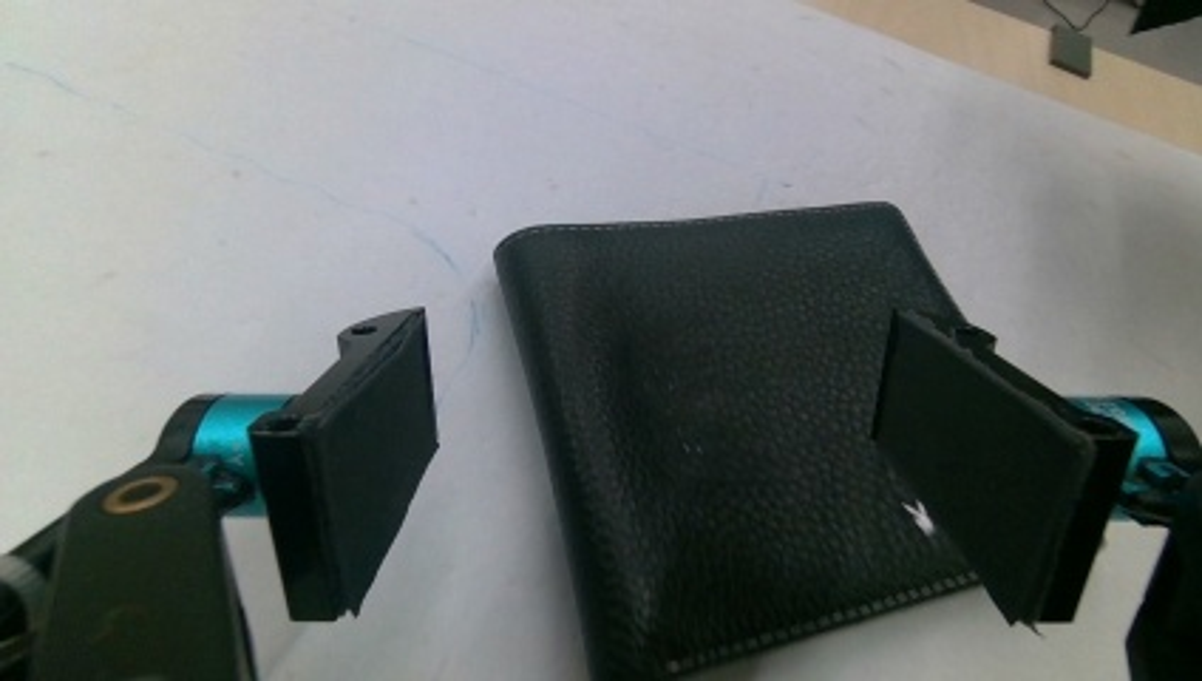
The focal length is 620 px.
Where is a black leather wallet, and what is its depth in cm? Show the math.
Pixel: (704, 324)
Endpoints: (712, 220), (809, 635)
Span in the image = √((809 − 712)² + (635 − 220)²) = 426 px
Actual span ≈ 9.5 cm
Distance from the camera = focal length × actual span ÷ span in the image = 620 × 9.5 ÷ 426 = 13.8 cm
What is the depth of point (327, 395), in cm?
7.4
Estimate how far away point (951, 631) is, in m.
0.126
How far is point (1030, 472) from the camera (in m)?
0.071
